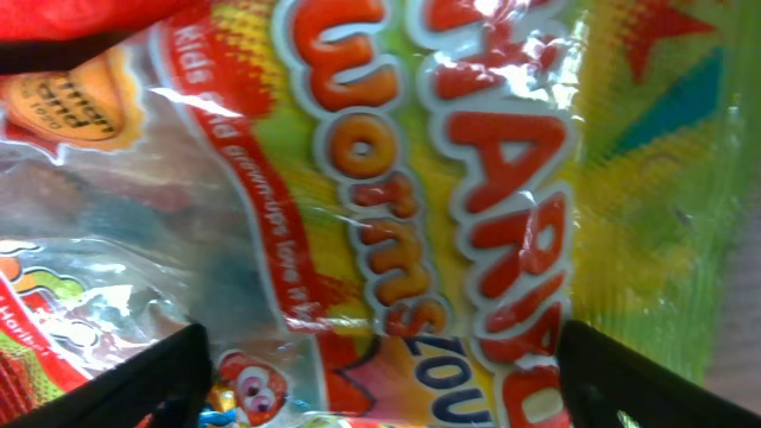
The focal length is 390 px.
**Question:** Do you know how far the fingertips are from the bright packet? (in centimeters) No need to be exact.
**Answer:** 5cm

